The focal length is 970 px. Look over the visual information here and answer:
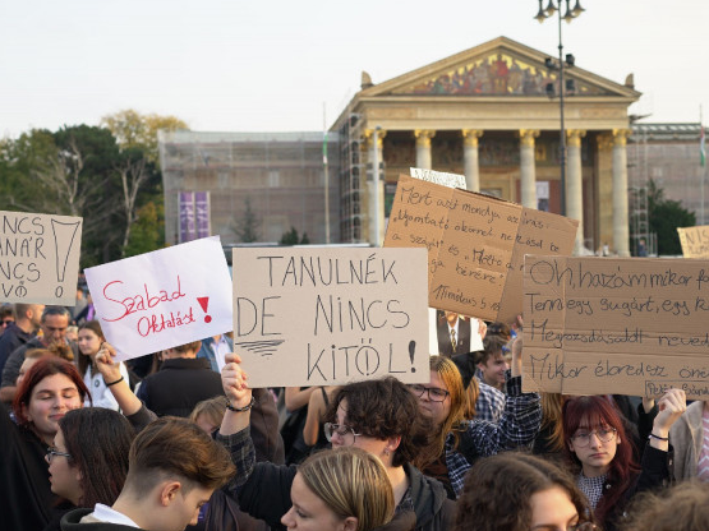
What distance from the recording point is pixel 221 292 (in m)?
4.69

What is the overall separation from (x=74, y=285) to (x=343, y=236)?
5390 cm

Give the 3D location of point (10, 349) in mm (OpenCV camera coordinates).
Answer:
(-3020, 737, 8617)

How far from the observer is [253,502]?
3.27 metres

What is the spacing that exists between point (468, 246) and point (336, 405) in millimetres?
1666

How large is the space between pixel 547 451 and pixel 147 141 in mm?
66937

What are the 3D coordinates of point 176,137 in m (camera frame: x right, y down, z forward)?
(-10.23, -7.40, 56.46)

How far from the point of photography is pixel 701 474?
4012 millimetres

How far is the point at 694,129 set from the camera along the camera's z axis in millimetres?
68660

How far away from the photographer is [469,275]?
5019 millimetres

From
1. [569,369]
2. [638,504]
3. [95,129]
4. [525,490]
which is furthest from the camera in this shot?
[95,129]

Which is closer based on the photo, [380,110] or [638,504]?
[638,504]

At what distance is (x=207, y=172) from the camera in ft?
185

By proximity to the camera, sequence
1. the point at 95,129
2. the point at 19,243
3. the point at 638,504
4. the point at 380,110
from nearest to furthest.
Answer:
the point at 638,504
the point at 19,243
the point at 380,110
the point at 95,129

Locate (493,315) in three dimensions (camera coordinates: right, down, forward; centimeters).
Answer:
(71, 26, 494)

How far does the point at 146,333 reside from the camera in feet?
14.9

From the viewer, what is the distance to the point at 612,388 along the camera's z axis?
3.48 meters

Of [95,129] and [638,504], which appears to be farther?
[95,129]

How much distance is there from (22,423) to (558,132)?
53.9 m

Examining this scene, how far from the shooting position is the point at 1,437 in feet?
11.4

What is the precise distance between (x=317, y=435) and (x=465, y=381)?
3.45 feet

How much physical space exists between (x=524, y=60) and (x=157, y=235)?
932 inches

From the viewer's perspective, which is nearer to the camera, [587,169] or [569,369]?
[569,369]
